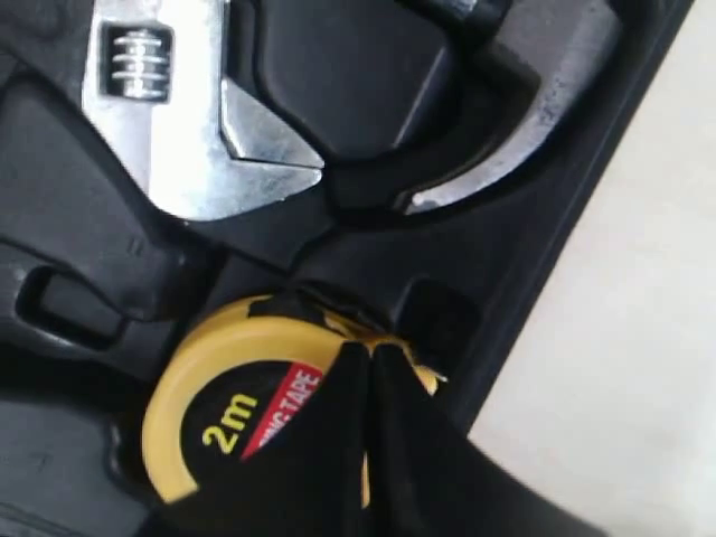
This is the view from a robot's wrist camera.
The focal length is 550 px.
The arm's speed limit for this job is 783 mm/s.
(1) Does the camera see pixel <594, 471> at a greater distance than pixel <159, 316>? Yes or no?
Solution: Yes
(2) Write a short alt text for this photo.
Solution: Hand tools sit in a black molded case beside a pale surface.
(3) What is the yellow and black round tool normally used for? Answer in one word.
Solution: Measuring
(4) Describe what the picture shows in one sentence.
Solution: A close view of a black tool case holding an adjustable wrench, a hammer head and a yellow tape measure, with dark gripper fingers at the bottom edge.
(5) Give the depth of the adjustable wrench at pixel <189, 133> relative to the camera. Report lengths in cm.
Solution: Approx. 12 centimetres
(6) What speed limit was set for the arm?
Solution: 783 mm/s
